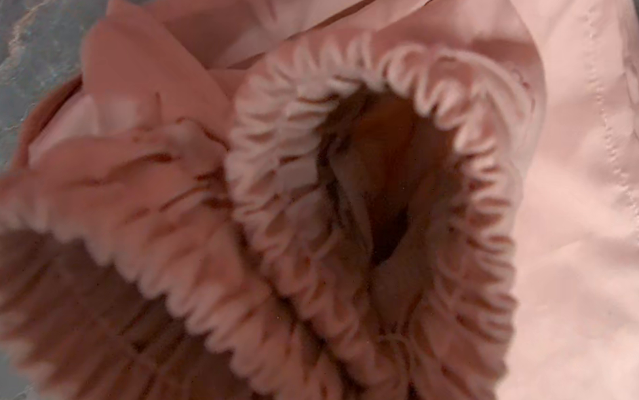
| viewer distance to point x=1, y=34 (cm) | 31.5 |
| distance from camera to point x=545, y=291 (cm) | 25.8 |
| point x=633, y=149 z distance from camera (cm) | 23.8 |
| depth diff point x=11, y=26 - point x=591, y=172 (cm) | 6.9 |
| Euclidean distance point x=1, y=34 to point x=578, y=386 (cm) | 41.0 |
